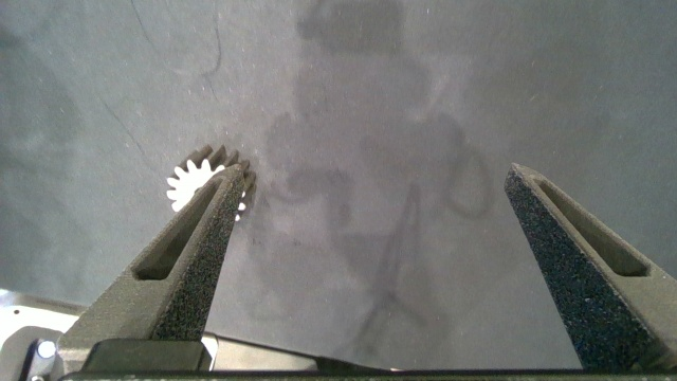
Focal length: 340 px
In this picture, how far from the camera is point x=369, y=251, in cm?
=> The depth is 27.3 centimeters.
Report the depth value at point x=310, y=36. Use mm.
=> Depth: 205 millimeters.
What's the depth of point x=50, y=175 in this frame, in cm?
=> It's about 24.9 centimeters away.
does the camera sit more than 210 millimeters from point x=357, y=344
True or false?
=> True.
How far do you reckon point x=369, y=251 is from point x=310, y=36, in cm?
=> About 16.1 centimeters.
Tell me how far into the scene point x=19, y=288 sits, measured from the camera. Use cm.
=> Close to 29.8 centimeters.
